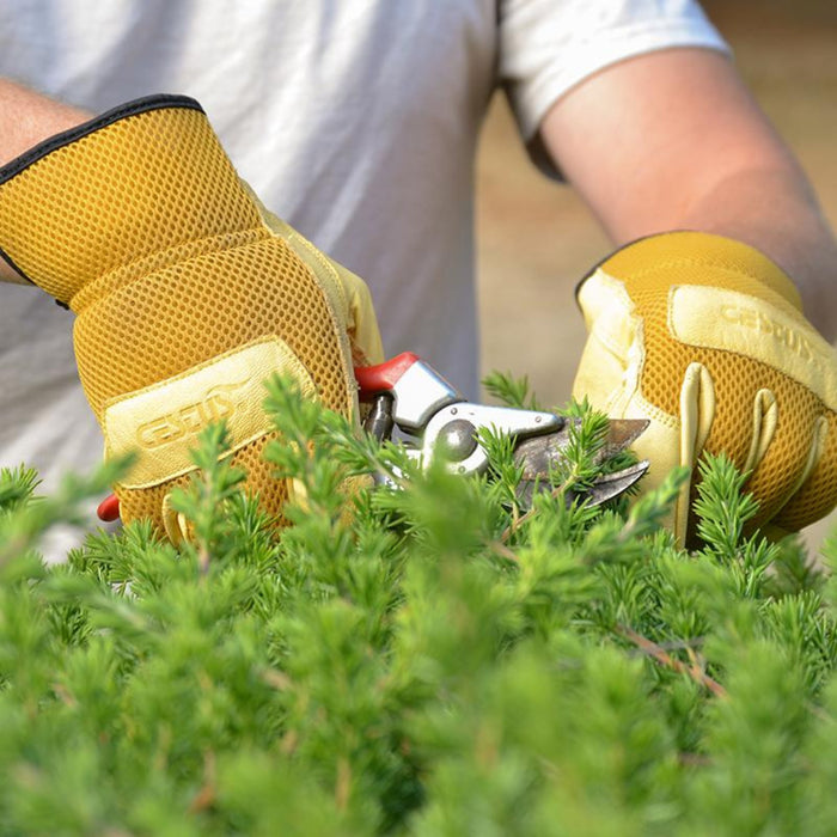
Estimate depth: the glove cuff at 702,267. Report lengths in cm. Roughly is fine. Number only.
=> 76
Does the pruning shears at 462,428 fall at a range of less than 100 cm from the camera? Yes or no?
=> Yes
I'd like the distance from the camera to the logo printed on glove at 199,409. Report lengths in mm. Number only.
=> 671
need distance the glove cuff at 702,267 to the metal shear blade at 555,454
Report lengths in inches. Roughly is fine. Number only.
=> 6
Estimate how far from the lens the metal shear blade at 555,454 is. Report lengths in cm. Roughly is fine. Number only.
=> 66
